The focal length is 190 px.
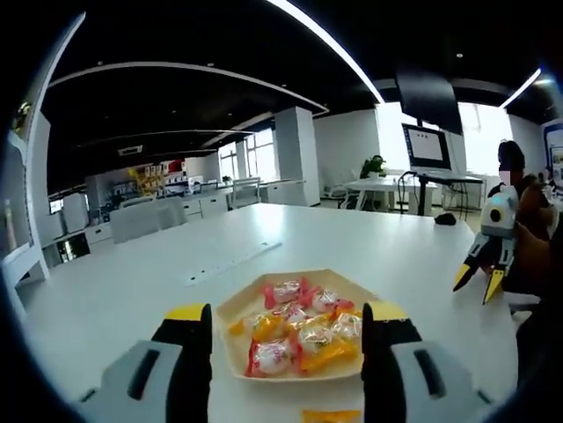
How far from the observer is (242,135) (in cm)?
543.7

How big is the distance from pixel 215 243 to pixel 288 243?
24.1cm

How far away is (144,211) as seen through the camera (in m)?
0.756

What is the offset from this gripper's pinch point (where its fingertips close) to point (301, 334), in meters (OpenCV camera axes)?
(0.018, 0.070, 0.037)

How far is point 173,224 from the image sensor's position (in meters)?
0.877

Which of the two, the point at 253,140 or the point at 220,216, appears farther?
the point at 253,140

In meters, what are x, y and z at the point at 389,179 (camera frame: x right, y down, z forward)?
(1.526, -0.535, 2.421)

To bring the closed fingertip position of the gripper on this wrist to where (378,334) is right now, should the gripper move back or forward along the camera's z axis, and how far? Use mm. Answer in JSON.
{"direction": "back", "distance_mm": 61}

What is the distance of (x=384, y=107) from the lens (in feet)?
11.513

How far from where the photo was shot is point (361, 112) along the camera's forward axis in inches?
154.24

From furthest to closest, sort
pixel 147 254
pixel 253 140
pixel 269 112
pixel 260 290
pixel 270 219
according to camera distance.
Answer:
pixel 253 140, pixel 269 112, pixel 270 219, pixel 147 254, pixel 260 290

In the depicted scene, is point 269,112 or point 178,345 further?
point 269,112

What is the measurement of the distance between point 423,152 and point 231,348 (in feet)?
3.314

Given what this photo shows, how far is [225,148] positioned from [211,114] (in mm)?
1957

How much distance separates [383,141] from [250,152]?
3.927 metres

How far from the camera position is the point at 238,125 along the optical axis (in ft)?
16.003

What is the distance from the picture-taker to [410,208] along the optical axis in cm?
209.0

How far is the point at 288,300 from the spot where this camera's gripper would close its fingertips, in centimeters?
14.7

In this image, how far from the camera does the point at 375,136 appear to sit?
3.861 meters

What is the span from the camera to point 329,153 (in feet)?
15.304

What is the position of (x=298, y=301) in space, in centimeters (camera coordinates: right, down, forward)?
(1.7, 11.9, 23.8)

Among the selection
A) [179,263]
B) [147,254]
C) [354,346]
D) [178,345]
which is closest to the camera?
[178,345]

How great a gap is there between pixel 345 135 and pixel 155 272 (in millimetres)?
4885

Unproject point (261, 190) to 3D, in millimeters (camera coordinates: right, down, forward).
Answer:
(-393, -393, 2930)

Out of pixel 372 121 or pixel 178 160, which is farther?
pixel 178 160

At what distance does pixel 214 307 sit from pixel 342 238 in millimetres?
385

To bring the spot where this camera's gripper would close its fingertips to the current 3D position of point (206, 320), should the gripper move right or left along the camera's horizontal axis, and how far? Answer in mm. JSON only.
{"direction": "left", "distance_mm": 42}
